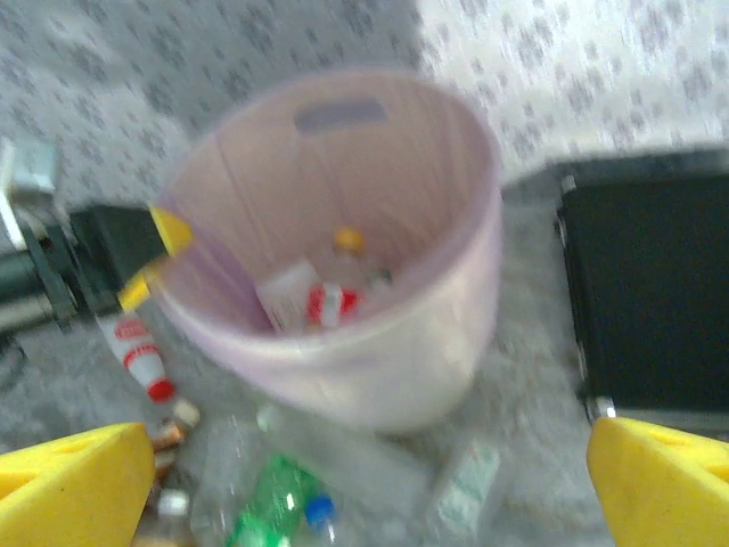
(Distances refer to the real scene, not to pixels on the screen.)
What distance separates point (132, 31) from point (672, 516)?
62.4 cm

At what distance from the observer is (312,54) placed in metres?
0.50

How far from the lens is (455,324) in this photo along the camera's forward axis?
28.4cm

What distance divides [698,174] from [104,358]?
83.6 centimetres

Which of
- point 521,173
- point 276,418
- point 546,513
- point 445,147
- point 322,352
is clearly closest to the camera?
point 322,352

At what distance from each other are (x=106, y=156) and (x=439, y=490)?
0.67 m

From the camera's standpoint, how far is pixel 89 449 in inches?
3.03

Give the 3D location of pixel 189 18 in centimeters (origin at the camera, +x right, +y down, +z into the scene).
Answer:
(-19.4, -28.0, 48.4)

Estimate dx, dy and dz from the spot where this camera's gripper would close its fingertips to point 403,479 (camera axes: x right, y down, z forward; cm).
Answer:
(3.9, 18.5, 38.3)

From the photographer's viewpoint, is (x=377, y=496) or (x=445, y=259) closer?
(x=445, y=259)

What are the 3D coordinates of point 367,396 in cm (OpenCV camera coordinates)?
(0.1, 8.4, 30.6)

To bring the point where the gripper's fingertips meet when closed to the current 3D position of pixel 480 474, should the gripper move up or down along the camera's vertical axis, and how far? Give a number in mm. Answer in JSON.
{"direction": "down", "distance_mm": 149}

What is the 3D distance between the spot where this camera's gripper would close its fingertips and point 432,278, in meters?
0.17

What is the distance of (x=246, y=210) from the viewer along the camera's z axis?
43.0cm

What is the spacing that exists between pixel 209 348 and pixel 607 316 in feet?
1.28

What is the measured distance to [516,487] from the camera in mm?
447

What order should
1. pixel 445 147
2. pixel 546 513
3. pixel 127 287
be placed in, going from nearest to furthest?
pixel 127 287
pixel 445 147
pixel 546 513

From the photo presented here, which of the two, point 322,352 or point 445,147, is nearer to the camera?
point 322,352

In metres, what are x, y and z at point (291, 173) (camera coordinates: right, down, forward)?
(-0.075, -0.100, 0.444)

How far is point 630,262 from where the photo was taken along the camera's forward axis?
481mm

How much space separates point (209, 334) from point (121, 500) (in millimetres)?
190

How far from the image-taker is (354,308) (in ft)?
1.34

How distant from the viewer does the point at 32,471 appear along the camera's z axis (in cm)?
7.1

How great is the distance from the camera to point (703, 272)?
455 mm

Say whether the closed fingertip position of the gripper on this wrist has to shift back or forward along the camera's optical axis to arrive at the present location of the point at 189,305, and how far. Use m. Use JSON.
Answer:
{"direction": "forward", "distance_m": 0.204}

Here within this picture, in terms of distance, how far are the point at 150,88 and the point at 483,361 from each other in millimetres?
540

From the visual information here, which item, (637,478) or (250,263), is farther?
(250,263)
